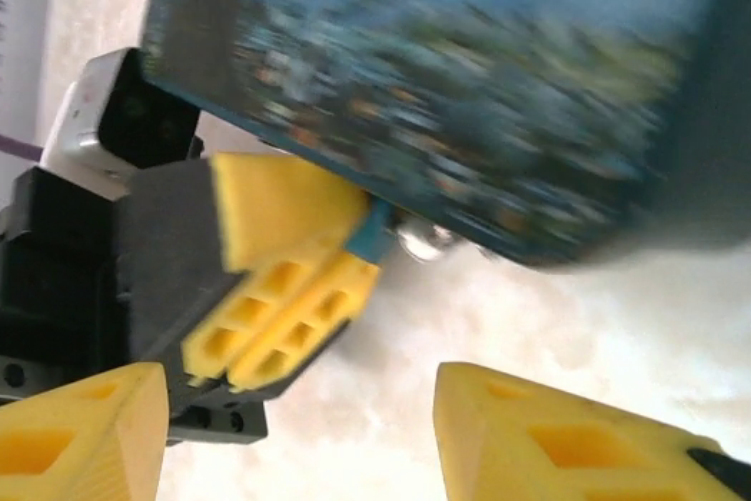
Query: The Starry Night box near (441,16) stays where it is. Does the blue padlock near (369,234) need to move up or down in the image to get there?
Result: Up.
Query: How should the gripper move laterally to line up with the blue padlock near (369,234): to the right or to the left?
Result: Right.
Query: State whether the Starry Night box near (441,16) appears to the left or right of the gripper in the photo.
Result: Right.
